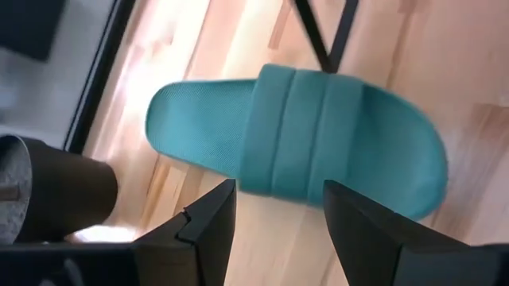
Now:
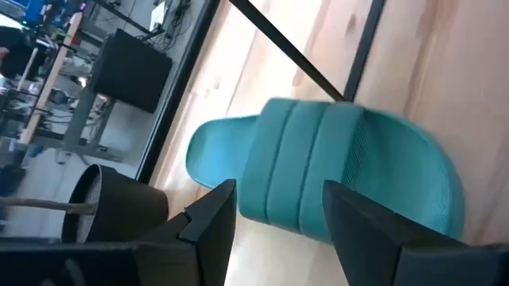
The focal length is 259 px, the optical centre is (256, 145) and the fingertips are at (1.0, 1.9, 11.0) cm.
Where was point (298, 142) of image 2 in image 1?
[302, 117]
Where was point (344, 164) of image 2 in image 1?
[350, 140]
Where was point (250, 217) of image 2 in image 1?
[248, 191]
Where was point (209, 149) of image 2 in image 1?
[173, 117]
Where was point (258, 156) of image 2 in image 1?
[258, 130]
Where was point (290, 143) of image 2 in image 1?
[294, 118]
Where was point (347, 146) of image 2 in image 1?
[352, 122]
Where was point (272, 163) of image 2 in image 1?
[275, 139]
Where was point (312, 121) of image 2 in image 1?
[315, 95]
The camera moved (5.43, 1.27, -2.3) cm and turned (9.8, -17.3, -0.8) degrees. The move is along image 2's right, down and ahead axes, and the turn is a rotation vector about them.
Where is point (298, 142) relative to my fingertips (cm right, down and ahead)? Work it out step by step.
Match in image 1: (302, 117)
Lens distortion: small
Without the rotation = (302, 117) rotated by (-9.8, 17.3, 0.8) degrees = (390, 162)
Shift in x = 390 - 298 = 92 px
Pixels from centre = 390 - 256 = 134 px
Depth = (focal length · move right - pixels from centre · move ahead) / shift = (259 · 5.43 - 134 · (-2.3)) / 92 = (1406.37 - (-308.2)) / 92 = 1714.57 / 92 = 18.6 cm
Right of the camera = (x - centre x) · depth / focal length = (298 - 256) · 18.6 / 259 = 3.0 cm
Down from the camera = (y - centre y) · depth / focal length = (142 - 145) · 18.6 / 259 = -0.2 cm
Offset = (right, down, depth) - fingertips = (3.0, -0.2, 18.6) - (1.0, 1.9, 11.0) = (2.0, -2.1, 7.6) cm
Is that point where the fingertips would close? no
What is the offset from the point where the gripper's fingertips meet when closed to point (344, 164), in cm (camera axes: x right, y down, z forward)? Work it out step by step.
Match in image 1: (350, 140)
Lens distortion: small
Without the rotation = (350, 140) rotated by (-9.8, 17.3, 0.8) degrees = (455, 190)
Shift in x = 455 - 344 = 111 px
Pixels from centre = 455 - 256 = 199 px
Depth = (focal length · move right - pixels from centre · move ahead) / shift = (259 · 5.43 - 199 · (-2.3)) / 111 = (1406.37 - (-457.7)) / 111 = 1864.07 / 111 = 16.8 cm
Right of the camera = (x - centre x) · depth / focal length = (344 - 256) · 16.8 / 259 = 5.7 cm
Down from the camera = (y - centre y) · depth / focal length = (164 - 145) · 16.8 / 259 = 1.2 cm
Offset = (right, down, depth) - fingertips = (5.7, 1.2, 16.8) - (1.0, 1.9, 11.0) = (4.7, -0.7, 5.8) cm
Is that point where the fingertips would close? no
